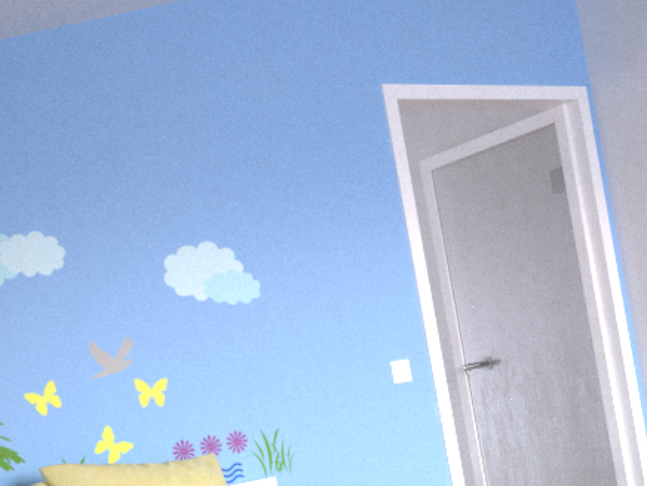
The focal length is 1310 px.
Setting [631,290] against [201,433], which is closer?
[201,433]

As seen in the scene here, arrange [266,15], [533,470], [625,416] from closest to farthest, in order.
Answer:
[266,15]
[625,416]
[533,470]

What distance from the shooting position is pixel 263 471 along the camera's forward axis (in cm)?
433

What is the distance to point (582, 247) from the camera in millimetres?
5423

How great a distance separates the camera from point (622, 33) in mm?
5340

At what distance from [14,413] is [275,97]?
1442mm

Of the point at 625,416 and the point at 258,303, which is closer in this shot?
the point at 258,303

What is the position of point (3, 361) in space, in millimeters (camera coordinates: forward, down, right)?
(3965, 354, -939)

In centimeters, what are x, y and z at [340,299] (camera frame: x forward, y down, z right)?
(464, 20, 6)

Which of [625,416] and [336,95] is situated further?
[625,416]

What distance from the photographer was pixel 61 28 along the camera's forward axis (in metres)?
4.30

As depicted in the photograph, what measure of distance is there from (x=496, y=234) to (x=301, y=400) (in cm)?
171

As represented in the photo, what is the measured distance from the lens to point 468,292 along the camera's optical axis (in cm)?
600

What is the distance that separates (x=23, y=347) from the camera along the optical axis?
400cm

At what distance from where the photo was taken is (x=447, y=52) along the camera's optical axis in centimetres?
512

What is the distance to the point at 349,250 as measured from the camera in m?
4.70

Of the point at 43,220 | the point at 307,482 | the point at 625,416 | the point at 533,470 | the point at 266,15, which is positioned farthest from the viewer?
the point at 533,470

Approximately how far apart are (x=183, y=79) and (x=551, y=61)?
65.6 inches

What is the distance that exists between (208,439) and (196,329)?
0.36 meters

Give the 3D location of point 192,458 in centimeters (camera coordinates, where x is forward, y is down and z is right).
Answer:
(421, 69, -42)

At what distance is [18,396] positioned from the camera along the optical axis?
3.96 meters

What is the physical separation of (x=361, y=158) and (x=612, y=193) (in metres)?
1.23

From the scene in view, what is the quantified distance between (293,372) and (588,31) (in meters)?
2.04
